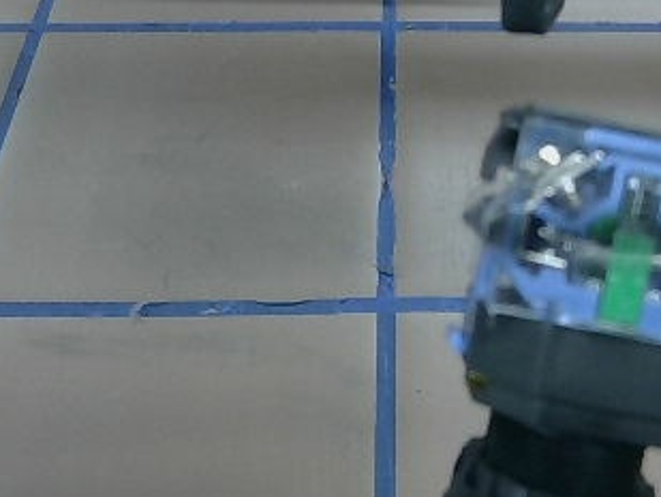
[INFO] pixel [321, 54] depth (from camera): 0.660 metres
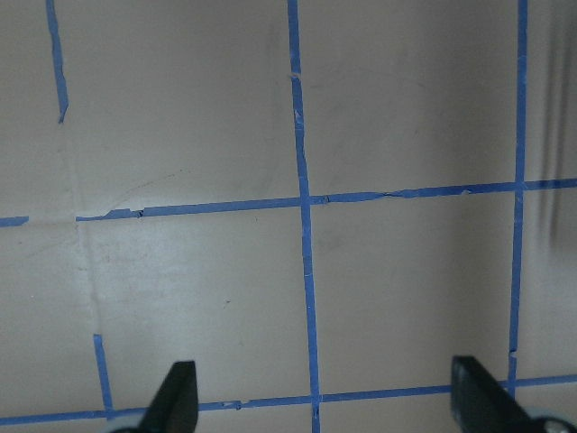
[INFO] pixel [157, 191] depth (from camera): 0.447 metres
